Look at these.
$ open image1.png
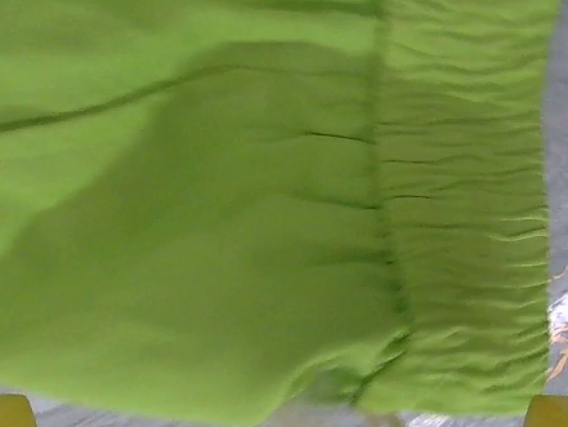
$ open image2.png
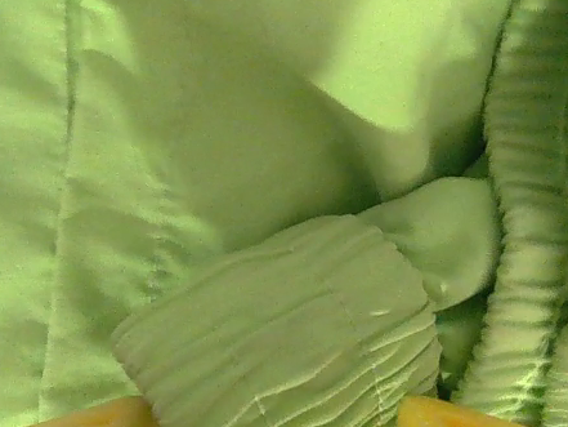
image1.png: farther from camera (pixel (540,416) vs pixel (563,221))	pixel (563,221)
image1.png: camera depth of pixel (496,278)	0.132 m
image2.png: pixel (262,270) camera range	0.085 m
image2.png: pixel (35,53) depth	0.088 m
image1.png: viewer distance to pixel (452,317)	0.130 m
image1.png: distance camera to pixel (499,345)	0.129 m
